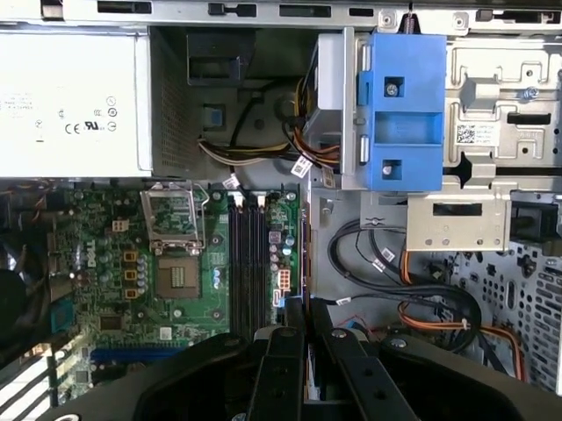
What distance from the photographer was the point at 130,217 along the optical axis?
33.6 cm

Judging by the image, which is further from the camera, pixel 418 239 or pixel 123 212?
pixel 123 212

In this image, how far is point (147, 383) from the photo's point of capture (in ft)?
0.285

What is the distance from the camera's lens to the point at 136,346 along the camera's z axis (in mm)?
348

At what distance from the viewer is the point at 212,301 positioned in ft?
1.137

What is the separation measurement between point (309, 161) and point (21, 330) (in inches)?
10.30

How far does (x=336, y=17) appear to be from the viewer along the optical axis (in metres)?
0.180

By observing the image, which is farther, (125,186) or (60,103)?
(125,186)

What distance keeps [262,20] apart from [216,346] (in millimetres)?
160

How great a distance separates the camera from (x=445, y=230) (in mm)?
198

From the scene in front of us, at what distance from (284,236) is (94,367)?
0.232m

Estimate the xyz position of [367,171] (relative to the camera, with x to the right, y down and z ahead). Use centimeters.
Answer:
(4.7, -2.4, 19.1)

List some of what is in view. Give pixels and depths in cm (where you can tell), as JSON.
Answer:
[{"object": "blue drive bracket", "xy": [404, 109], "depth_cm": 18.2}, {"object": "ram", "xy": [305, 250]}, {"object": "CPU socket", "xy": [180, 276], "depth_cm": 34.3}]

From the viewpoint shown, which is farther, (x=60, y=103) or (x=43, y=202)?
(x=43, y=202)

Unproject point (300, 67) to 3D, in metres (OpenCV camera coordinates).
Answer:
(0.016, -0.122, 0.288)

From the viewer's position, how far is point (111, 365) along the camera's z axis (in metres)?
0.346

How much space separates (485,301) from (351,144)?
19.8 centimetres

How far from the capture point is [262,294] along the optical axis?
342 mm
